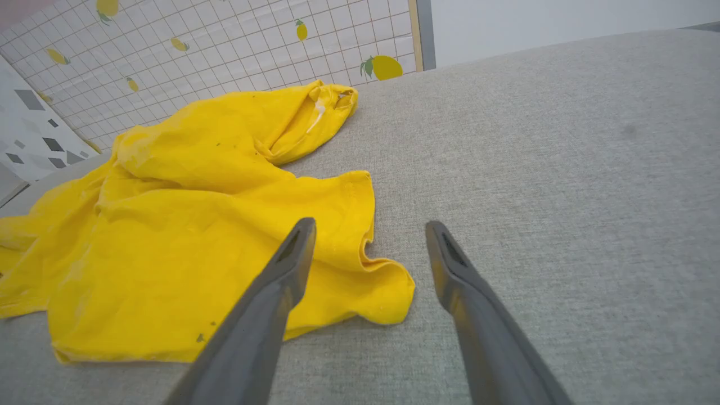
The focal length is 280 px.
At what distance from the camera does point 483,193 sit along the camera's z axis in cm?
15.5

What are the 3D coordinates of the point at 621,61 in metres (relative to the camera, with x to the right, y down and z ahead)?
(0.233, -0.124, 0.238)

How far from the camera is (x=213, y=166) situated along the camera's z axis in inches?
7.97

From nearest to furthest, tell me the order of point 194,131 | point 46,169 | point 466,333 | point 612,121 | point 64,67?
point 466,333
point 612,121
point 194,131
point 64,67
point 46,169

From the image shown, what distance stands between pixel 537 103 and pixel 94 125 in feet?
4.412

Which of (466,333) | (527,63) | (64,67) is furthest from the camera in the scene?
(64,67)

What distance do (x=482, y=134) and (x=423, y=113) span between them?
0.197 ft

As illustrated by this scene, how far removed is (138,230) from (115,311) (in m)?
0.061

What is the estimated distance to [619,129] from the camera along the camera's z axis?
0.558 ft

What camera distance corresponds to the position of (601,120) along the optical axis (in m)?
0.180

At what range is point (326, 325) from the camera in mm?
126

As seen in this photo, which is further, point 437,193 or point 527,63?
point 527,63

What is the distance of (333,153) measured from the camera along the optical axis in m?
0.228

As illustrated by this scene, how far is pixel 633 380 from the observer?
0.087 metres

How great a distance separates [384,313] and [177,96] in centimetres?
103.8

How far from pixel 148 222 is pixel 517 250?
0.230 meters

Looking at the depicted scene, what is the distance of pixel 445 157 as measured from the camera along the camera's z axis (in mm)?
187

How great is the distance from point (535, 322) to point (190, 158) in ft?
0.767

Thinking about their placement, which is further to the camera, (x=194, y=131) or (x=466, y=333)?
(x=194, y=131)

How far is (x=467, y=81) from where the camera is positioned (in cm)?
27.3

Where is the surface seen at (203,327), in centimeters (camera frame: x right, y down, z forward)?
(-7.8, 6.3, 13.7)

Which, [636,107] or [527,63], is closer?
[636,107]

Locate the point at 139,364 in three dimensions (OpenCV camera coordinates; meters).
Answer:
(-0.115, 0.085, 0.139)
